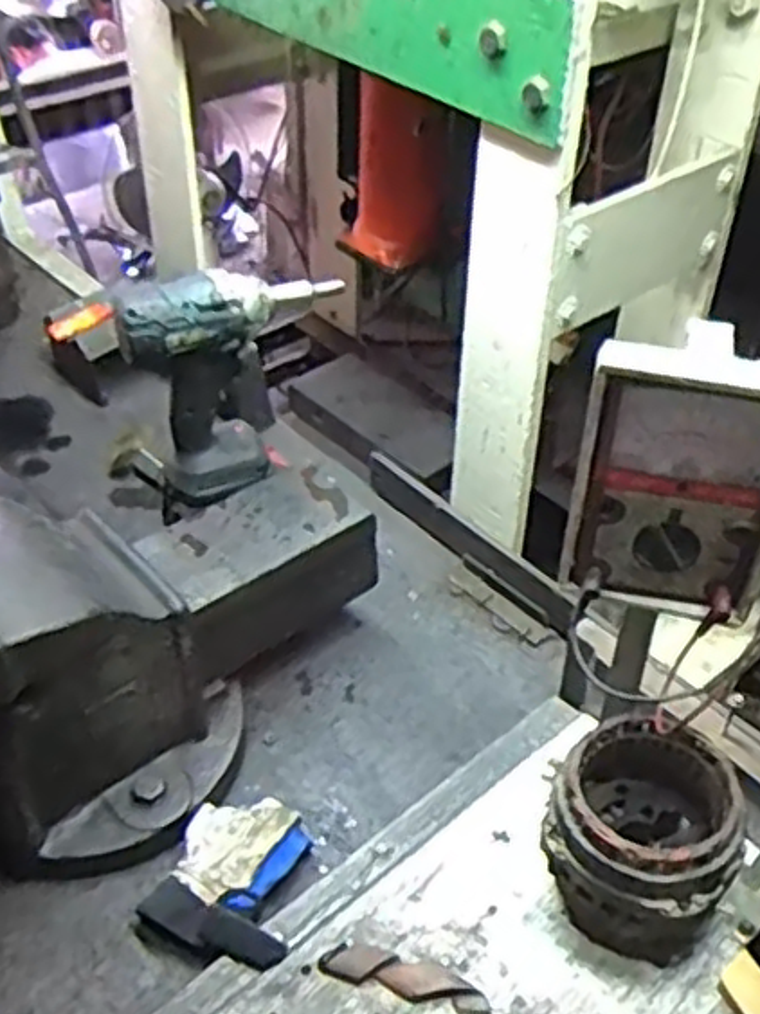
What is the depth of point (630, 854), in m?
0.682
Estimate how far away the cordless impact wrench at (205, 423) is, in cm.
91.7
